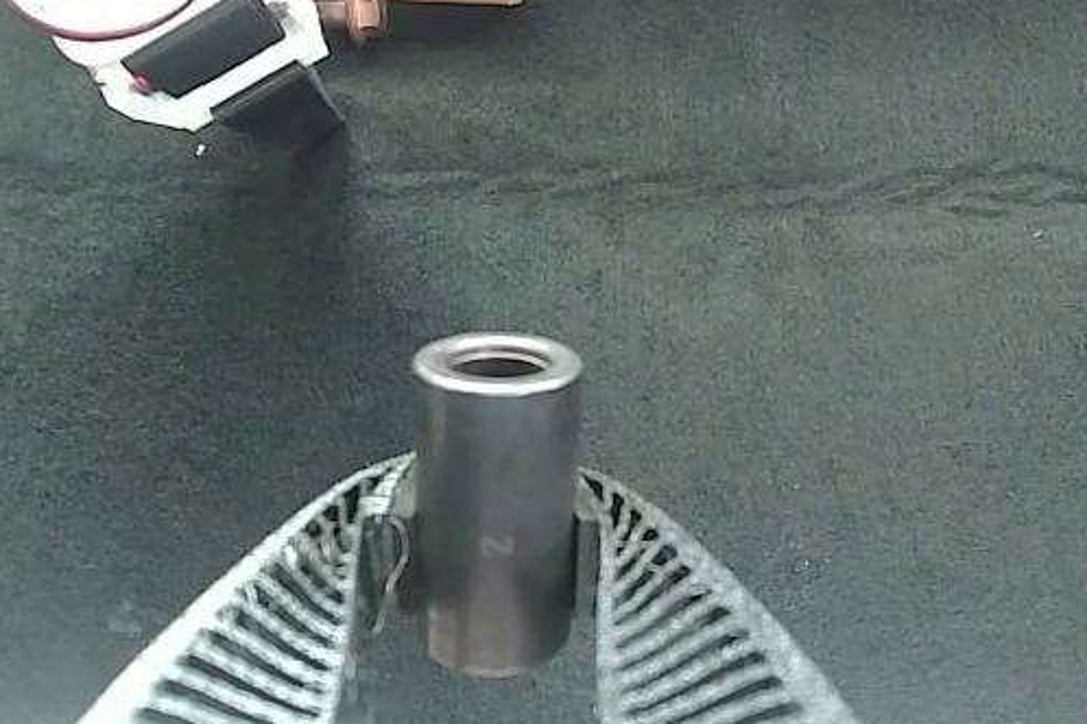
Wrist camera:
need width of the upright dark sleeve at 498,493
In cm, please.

Maybe 1.9 cm.

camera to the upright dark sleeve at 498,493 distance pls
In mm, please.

Its depth is about 113 mm.

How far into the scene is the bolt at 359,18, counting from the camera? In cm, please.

The bolt at 359,18 sits about 29.6 cm away.

